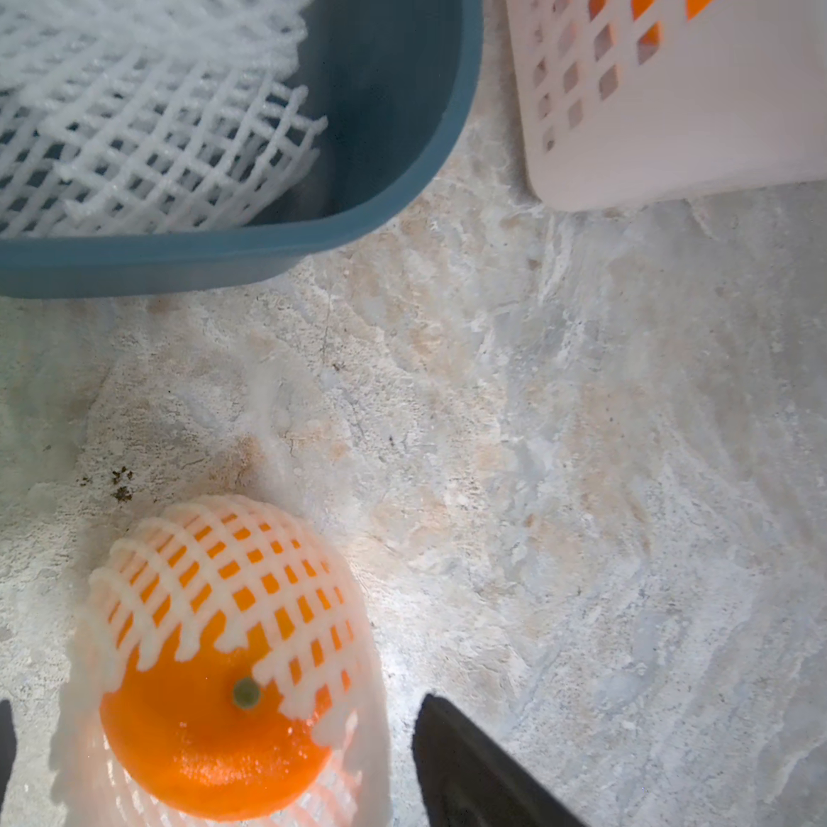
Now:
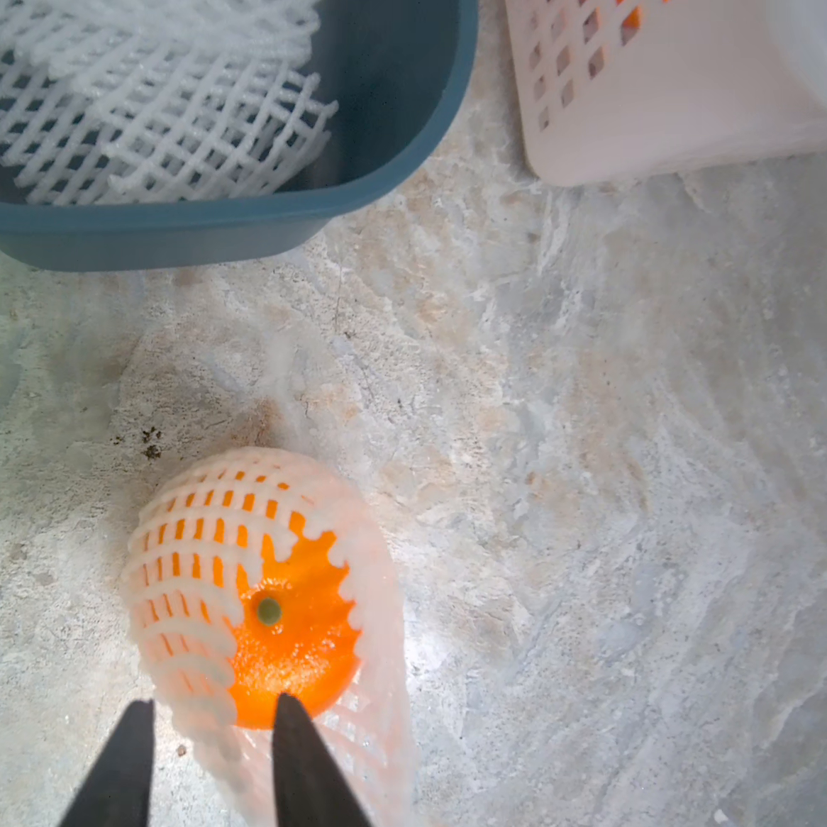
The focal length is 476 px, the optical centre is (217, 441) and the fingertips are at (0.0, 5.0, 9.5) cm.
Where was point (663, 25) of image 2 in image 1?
[685, 43]
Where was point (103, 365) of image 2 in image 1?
[69, 399]
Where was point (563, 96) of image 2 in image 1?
[570, 116]
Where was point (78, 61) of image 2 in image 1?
[32, 69]
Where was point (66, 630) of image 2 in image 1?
[26, 690]
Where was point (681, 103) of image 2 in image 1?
[701, 129]
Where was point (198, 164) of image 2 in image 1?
[171, 186]
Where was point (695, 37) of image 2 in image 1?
[721, 57]
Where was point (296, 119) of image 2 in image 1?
[281, 136]
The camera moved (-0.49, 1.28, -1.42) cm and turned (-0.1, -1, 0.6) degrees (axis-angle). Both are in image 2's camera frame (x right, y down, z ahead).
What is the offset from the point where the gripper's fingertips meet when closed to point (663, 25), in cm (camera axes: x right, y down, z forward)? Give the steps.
In image 1: (685, 43)
Lens distortion: small
Corrected for the turn = (685, 43) rotated by (0.1, 1, -0.6) degrees = (698, 30)
Parallax in x = 698 − 663 = 35 px
Pixels from centre = 698 − 217 = 481 px
Depth = (focal length × move right − pixels from centre × move ahead) ÷ parallax = (476 × (-0.49) − 481 × (-1.42)) ÷ 35 = (-233.24 − (-683.02)) ÷ 35 = 449.78 ÷ 35 = 12.9 cm
Right of the camera ≈ 12.1 cm
Down from the camera ≈ -10.6 cm
Offset = (right, down, depth) − fingertips = (12.1, -10.6, 12.9) − (0.0, 5.0, 9.5) = (12.1, -15.6, 3.4) cm
If I closed now, would that point be between the fingertips? no
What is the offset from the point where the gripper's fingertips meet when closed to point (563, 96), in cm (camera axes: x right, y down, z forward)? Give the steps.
In image 1: (570, 116)
Lens distortion: small
Corrected for the turn = (570, 116) rotated by (0.1, 1, -0.6) degrees = (580, 107)
Parallax in x = 580 − 563 = 17 px
Pixels from centre = 580 − 217 = 363 px
Depth = (focal length × move right − pixels from centre × move ahead) ÷ parallax = (476 × (-0.49) − 363 × (-1.42)) ÷ 17 = (-233.24 − (-515.46)) ÷ 17 = 282.22 ÷ 17 = 16.6 cm
Right of the camera ≈ 12.1 cm
Down from the camera ≈ -11.3 cm
Offset = (right, down, depth) − fingertips = (12.1, -11.3, 16.6) − (0.0, 5.0, 9.5) = (12.1, -16.3, 7.1) cm
If I closed now, would that point be between the fingertips? no
